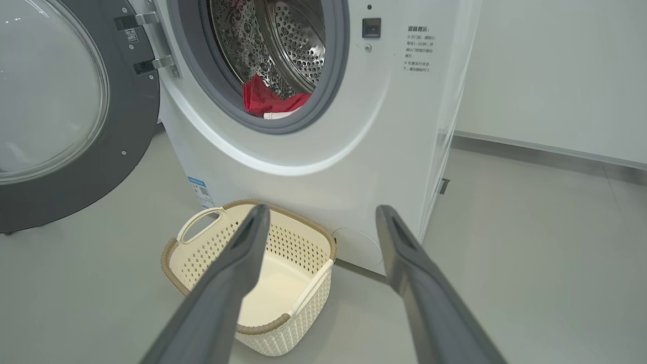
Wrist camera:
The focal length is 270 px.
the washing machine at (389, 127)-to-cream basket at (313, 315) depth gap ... 0.073 m
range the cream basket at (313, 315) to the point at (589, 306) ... 0.548 m
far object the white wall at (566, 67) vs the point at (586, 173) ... The point at (586, 173)
